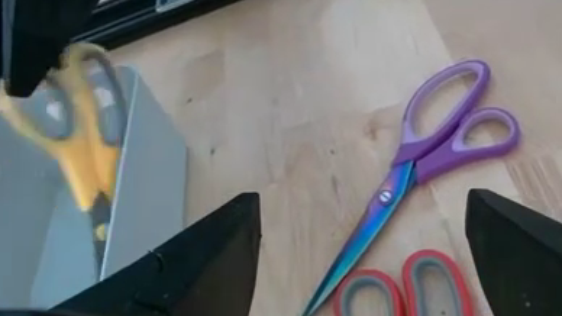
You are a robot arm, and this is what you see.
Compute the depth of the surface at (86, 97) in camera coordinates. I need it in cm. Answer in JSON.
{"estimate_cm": 28.9}
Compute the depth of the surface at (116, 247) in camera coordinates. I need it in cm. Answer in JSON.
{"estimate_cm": 26.0}
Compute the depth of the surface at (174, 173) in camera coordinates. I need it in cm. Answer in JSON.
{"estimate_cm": 35.5}
